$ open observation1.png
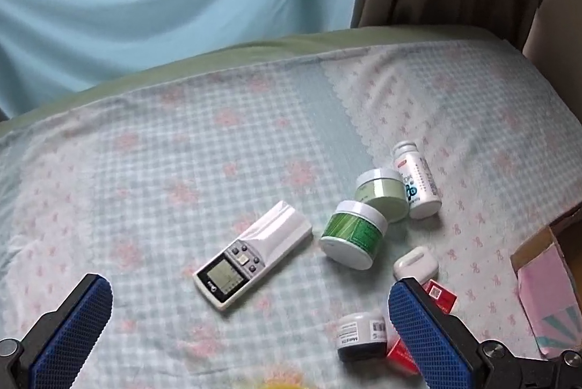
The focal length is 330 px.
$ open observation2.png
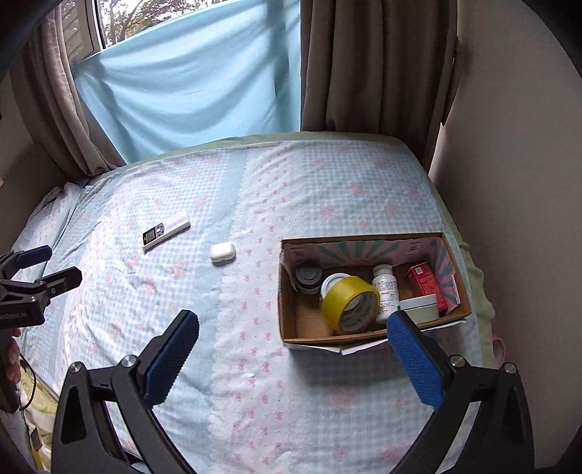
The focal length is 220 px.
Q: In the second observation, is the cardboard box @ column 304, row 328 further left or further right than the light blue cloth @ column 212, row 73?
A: Right
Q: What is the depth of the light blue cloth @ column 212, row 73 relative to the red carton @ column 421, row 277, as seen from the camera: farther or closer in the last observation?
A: Farther
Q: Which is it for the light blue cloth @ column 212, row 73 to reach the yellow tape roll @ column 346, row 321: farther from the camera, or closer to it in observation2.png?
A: Closer
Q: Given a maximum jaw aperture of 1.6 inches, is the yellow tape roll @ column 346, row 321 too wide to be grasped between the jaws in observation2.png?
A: Yes
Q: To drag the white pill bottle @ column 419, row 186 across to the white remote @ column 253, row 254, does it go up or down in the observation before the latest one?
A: Down
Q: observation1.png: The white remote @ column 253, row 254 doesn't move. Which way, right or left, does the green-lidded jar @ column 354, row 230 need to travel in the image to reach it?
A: Left
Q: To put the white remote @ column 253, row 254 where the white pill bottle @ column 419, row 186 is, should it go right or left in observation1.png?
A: Right
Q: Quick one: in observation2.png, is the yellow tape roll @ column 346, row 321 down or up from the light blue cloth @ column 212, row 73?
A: Down
